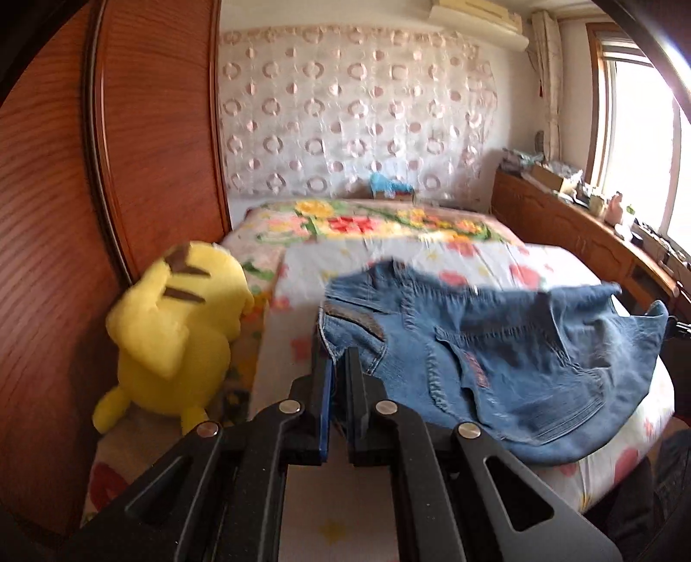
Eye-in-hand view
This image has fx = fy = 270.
(1) How do the yellow plush toy at pixel x=172, y=341 and the point at x=291, y=440 compare, which is closer to the camera?
(A) the yellow plush toy at pixel x=172, y=341
(B) the point at x=291, y=440
Solution: (B) the point at x=291, y=440
(2) Give the depth of the wooden wardrobe at pixel x=129, y=151 relative to the camera.
(A) 43.9 cm
(B) 88.2 cm
(C) 357.3 cm
(D) 177.6 cm
Solution: (A) 43.9 cm
(3) whats closer to the camera the point at x=561, y=214 or the flowered sheet at pixel x=388, y=247
(A) the point at x=561, y=214
(B) the flowered sheet at pixel x=388, y=247
Solution: (B) the flowered sheet at pixel x=388, y=247
(4) Looking at this photo, what's the depth of the point at x=461, y=321?
(A) 44.8 cm
(B) 23.7 cm
Solution: (B) 23.7 cm
(5) How far from the wooden wardrobe at pixel x=129, y=151 is the yellow plush toy at pixel x=172, y=341?
(A) 50.5 cm
(B) 27.4 cm
Solution: (A) 50.5 cm
(6) Depth-wise, which is further back, the point at x=304, y=73 or the point at x=145, y=435?
(A) the point at x=304, y=73
(B) the point at x=145, y=435
Solution: (A) the point at x=304, y=73
(7) quick q: the point at x=129, y=402 under 30 cm from the cam?
(A) Yes
(B) No
Solution: (B) No
(8) please estimate depth for the point at x=547, y=257
(A) 42.4 cm
(B) 26.9 cm
Solution: (A) 42.4 cm
